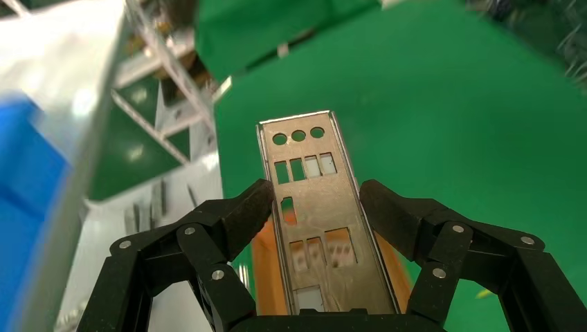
> how far apart the point at (190, 183) and the point at (280, 230)
In cm, please.
60.2 cm
> Which is nearest the camera out of the point at (563, 308) and the point at (299, 229)?
The point at (563, 308)
> Please verify whether the lens is less than 100 cm from the point at (355, 23). Write 1 for yes and 0 for no.
1
> Which is closer to the camera if you compare the point at (190, 183) and the point at (425, 187)?
The point at (425, 187)
> What's the camera depth reading for the point at (280, 230) (cm)?
16.5 cm
